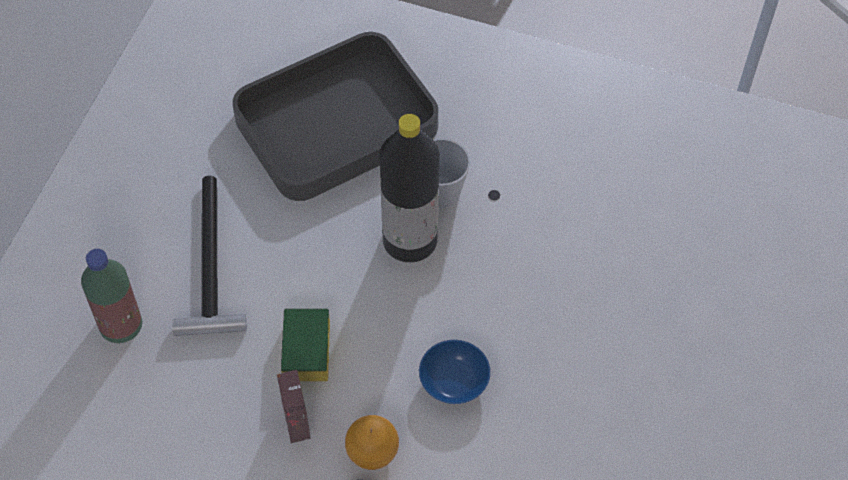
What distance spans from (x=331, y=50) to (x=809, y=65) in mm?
1385

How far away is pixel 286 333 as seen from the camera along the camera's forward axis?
213.4 centimetres

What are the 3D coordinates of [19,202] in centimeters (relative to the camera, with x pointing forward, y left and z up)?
(309.6, 88.1, 8.2)

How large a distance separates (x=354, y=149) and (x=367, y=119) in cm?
6.5

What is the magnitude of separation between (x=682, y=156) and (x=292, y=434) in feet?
2.647

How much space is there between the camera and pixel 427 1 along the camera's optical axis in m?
3.407

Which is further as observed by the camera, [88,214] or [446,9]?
[446,9]

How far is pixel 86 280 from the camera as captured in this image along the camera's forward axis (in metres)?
2.048

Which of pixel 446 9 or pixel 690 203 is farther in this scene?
pixel 446 9

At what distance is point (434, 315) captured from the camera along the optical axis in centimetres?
219.8

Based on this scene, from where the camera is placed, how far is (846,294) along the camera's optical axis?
2222 millimetres

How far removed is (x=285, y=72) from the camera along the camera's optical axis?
2.393 metres

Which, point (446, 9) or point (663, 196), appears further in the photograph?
point (446, 9)

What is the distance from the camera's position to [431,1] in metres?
3.407

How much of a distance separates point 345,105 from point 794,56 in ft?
4.496

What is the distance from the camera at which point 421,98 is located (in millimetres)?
2394

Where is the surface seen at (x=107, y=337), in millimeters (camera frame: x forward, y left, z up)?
(2160, 481, -148)
